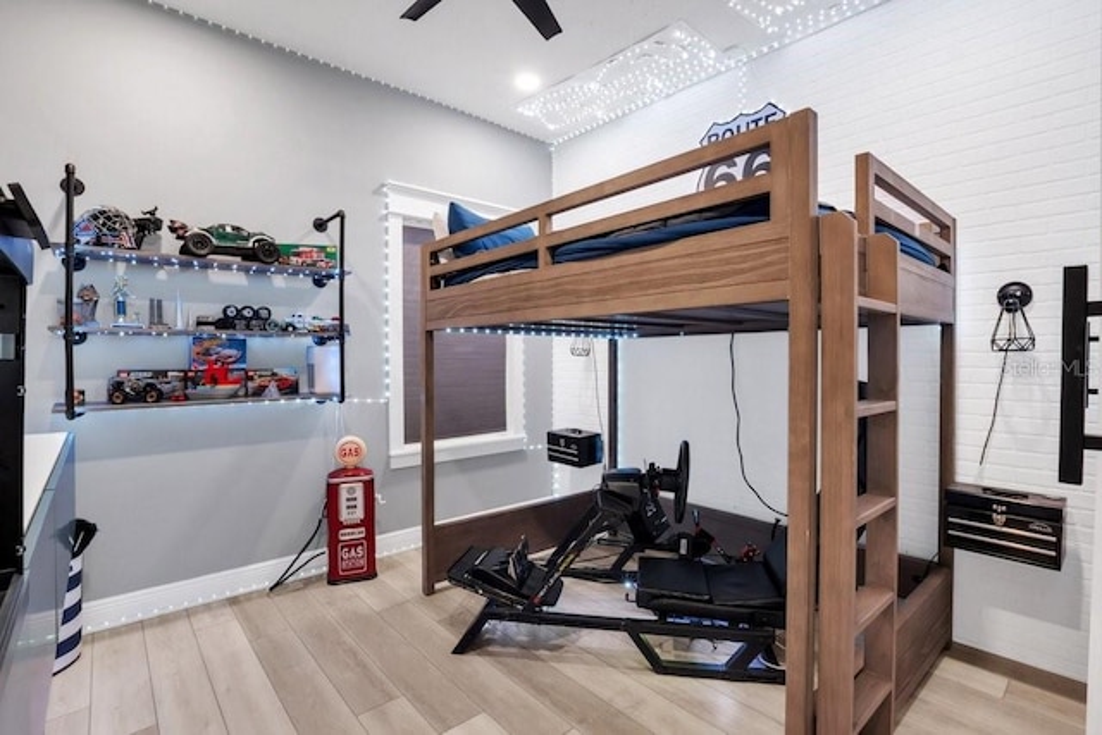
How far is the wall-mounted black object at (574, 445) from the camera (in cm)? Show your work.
Edges: (546, 448), (603, 448)
Actual size ~ 37.0 cm
Apparent size = 603 - 546 = 57 px
Focal length ~ 540 px
Depth = focal length * actual size / apparent size = 540 * 37.0 / 57 = 350.5 cm
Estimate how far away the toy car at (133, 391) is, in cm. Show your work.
Edges: (107, 394), (165, 391)
Actual size ~ 24.7 cm
Apparent size = sqrt((165 - 107)**2 + (394 - 391)**2) = 58 px
Depth = focal length * actual size / apparent size = 540 * 24.7 / 58 = 230.0 cm
